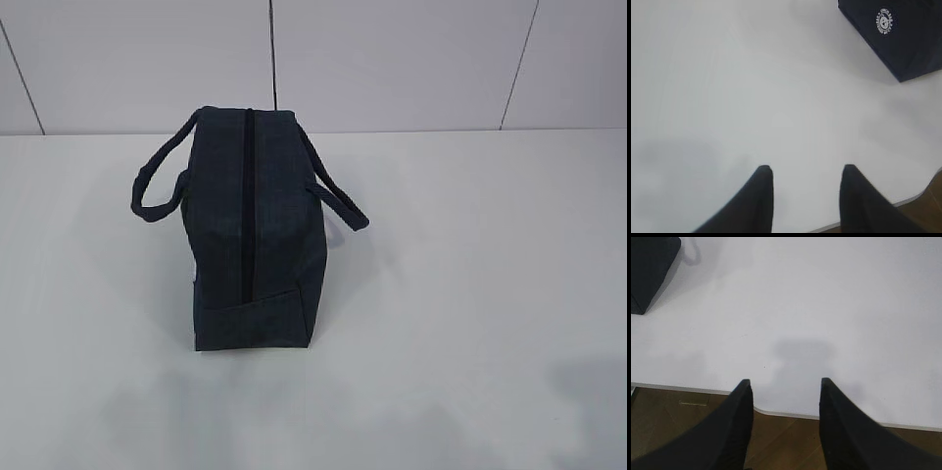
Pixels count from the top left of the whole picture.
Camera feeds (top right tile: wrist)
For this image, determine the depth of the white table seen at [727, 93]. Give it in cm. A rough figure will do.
Approximately 47cm
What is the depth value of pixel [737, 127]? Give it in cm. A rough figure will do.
Approximately 43cm
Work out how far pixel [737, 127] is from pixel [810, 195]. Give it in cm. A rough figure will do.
Approximately 14cm
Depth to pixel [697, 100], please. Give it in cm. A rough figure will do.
Approximately 47cm
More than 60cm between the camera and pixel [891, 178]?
No
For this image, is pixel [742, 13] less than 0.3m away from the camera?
No
